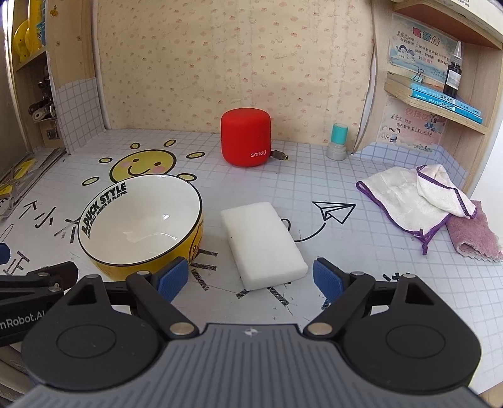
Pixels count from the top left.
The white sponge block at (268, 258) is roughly 5.9 cm across.
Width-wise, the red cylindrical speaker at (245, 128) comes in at 7.6 cm.
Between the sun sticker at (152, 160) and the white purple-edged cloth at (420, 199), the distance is 44.4 cm.
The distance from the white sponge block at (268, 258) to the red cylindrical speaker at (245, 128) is 19.6 cm.
